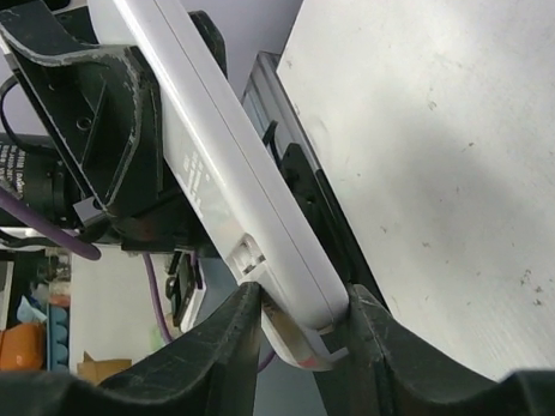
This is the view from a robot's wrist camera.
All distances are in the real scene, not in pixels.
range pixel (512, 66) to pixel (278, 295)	0.244 metres.
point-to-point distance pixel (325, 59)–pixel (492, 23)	0.227 metres.
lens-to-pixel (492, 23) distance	0.306 metres.
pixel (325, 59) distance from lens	0.512 metres.
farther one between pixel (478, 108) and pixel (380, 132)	Pixel (380, 132).
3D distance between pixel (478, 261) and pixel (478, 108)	0.102 metres.
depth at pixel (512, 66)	0.288 metres.
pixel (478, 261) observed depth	0.297 metres.
